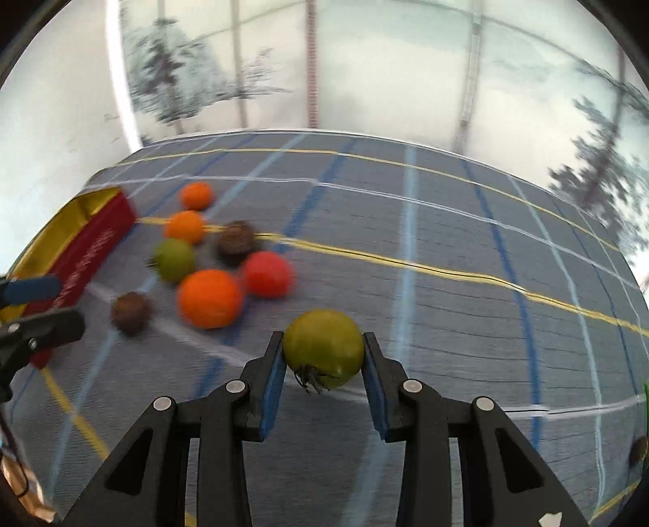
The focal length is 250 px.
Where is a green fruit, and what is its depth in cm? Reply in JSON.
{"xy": [323, 341], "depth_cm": 10.0}
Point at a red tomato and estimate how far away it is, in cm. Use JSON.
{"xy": [267, 271], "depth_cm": 15.6}
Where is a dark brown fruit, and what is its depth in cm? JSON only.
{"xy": [132, 310], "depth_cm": 13.9}
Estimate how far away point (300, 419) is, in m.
0.12
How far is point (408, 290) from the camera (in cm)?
17.4
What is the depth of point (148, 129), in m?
1.16
